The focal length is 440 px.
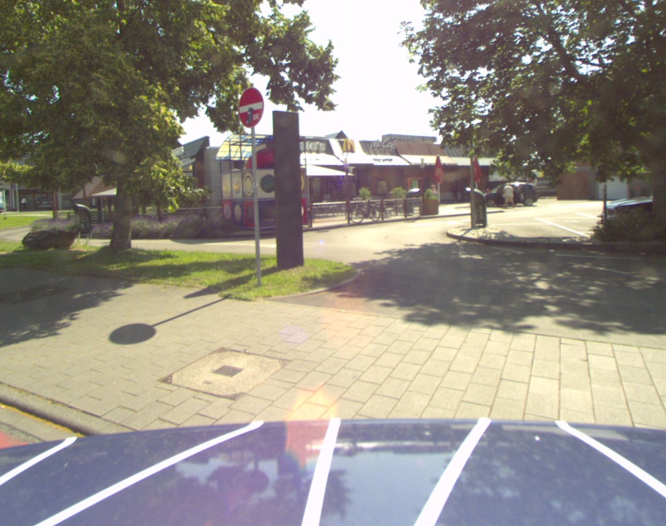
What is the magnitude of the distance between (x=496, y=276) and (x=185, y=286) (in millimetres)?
5515

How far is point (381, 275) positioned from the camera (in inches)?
341

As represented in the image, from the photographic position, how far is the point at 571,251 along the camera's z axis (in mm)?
11548

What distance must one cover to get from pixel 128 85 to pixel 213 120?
15.7 ft

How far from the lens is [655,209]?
37.0 ft

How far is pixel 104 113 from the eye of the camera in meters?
6.66

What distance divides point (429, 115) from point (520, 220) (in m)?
8.92

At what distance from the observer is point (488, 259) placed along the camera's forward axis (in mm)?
10274

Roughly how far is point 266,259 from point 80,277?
14.0ft

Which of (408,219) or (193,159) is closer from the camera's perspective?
(408,219)

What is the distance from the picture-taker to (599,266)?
920 centimetres

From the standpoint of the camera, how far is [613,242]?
11.4 meters

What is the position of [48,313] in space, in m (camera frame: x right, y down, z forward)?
(-3.73, 0.64, 5.99)

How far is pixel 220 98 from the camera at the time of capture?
10.9 metres

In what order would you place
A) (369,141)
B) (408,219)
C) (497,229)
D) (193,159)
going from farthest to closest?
(369,141)
(193,159)
(408,219)
(497,229)

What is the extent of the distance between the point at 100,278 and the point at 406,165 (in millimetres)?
28572

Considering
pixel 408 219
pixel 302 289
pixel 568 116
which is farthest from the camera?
pixel 408 219

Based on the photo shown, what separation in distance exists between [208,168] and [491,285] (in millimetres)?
23088

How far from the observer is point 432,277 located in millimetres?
8273

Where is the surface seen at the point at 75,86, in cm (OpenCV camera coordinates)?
(-349, -239, 573)

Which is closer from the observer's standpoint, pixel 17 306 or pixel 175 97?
pixel 17 306

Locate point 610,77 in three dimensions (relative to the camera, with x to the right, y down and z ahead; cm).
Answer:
(735, -490, 1100)

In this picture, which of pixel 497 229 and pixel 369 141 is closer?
pixel 497 229
